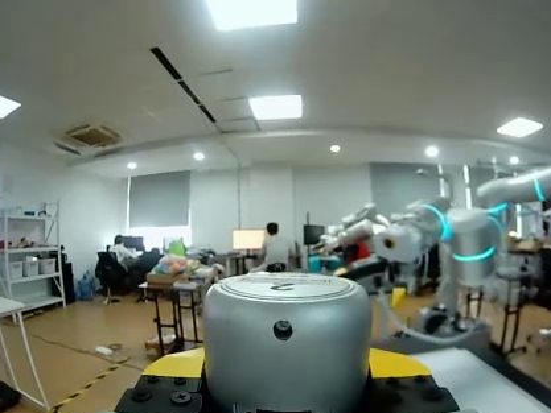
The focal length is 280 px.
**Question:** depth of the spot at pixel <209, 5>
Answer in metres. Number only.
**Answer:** 1.46

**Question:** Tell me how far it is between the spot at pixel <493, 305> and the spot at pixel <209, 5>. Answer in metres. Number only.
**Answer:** 4.39

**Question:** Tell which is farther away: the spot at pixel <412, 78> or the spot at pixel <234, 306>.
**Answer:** spot at pixel <412, 78>

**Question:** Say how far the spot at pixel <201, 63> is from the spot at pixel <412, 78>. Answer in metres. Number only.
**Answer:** 2.08

